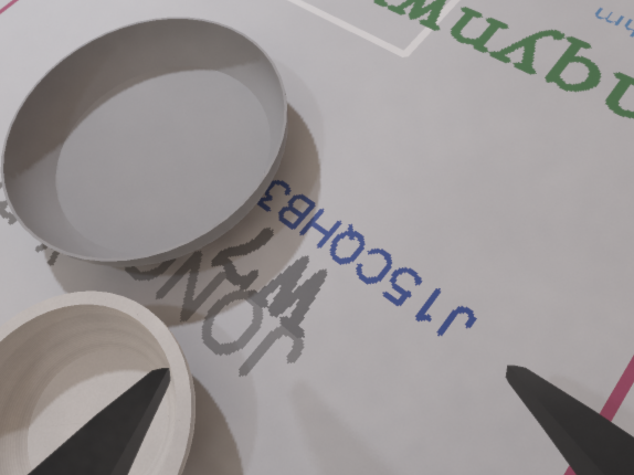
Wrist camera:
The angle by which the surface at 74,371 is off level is 0°.
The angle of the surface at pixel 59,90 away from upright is 18°.
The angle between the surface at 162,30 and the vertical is 9°.
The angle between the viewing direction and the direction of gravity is 24°.
